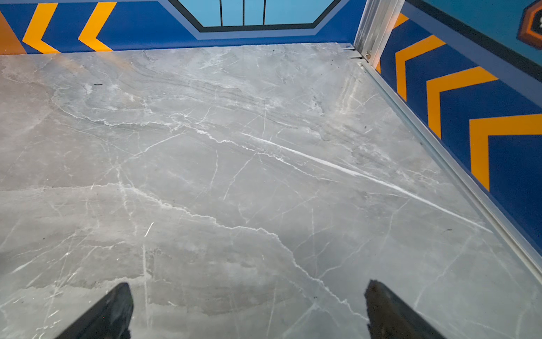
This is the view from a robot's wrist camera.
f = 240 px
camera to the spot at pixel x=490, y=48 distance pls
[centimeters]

approximately 28.2 cm

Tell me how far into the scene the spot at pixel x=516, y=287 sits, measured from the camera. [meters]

approximately 0.189 m

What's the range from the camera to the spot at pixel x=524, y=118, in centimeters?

approximately 26.2 cm

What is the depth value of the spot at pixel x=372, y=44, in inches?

approximately 17.2 in

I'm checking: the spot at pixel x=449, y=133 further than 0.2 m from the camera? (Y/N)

Y

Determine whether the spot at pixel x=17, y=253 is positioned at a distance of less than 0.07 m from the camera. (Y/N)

N

